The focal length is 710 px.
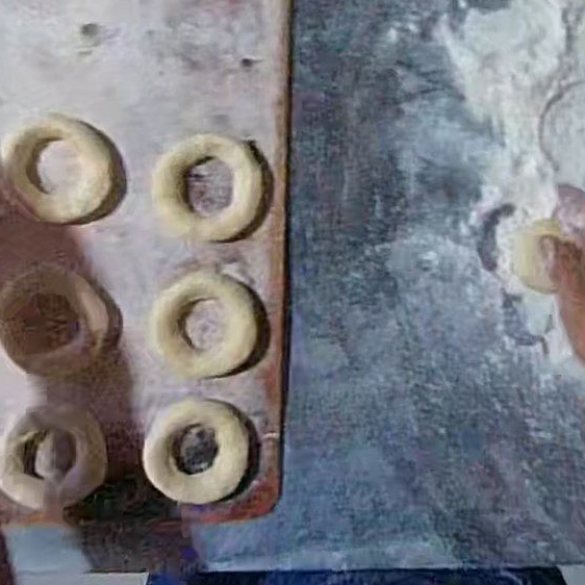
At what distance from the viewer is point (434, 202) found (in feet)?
1.705

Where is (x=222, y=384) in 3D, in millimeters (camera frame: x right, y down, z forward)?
(-50, 65, 504)

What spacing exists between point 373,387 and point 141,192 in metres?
0.220

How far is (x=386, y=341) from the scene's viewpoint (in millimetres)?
526

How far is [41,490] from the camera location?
1.597 feet

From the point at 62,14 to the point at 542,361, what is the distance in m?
0.429

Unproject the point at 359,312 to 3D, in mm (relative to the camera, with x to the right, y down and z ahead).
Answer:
(49, 15, 522)

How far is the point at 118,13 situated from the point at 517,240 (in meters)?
0.331

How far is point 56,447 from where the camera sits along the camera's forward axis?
490 mm

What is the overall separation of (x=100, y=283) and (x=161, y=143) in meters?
0.106

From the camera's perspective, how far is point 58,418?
488 millimetres

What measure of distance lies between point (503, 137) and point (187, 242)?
24.3 centimetres

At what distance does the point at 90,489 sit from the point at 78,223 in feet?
0.611

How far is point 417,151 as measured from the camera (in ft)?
1.690

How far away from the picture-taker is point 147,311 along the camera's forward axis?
49.4cm

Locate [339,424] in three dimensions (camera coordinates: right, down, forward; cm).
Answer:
(3.5, 9.7, 52.5)

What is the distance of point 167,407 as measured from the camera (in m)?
0.496

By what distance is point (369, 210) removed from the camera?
0.516 meters
